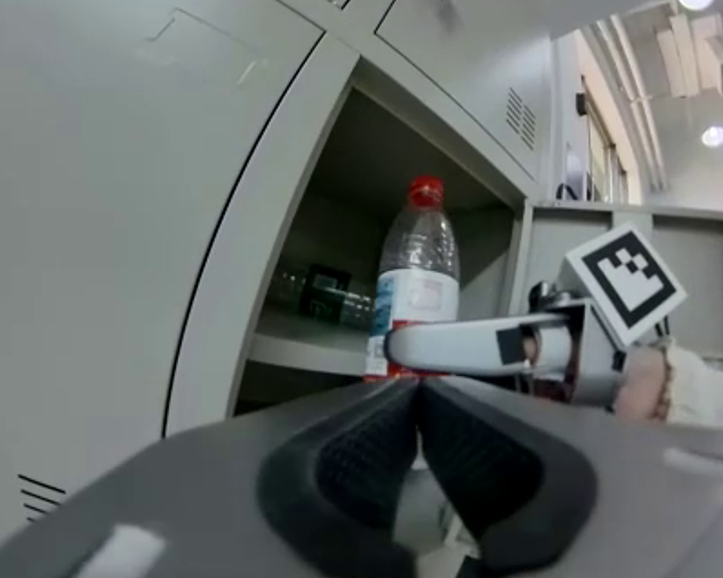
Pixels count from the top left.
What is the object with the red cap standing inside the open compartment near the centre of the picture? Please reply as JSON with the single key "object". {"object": "plastic bottle"}
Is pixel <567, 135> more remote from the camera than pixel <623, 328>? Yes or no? Yes.
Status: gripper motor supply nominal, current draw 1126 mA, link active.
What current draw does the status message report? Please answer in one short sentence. The reported current draw is 1126 mA.
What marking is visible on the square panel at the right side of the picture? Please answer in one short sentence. The panel bears a black-and-white, blocky square marker pattern.
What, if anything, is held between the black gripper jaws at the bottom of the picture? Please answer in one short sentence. Nothing is visibly held between the black gripper jaws.
